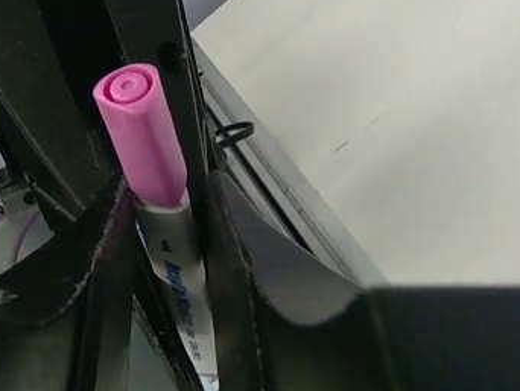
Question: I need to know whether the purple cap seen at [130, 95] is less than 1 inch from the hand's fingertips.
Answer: No

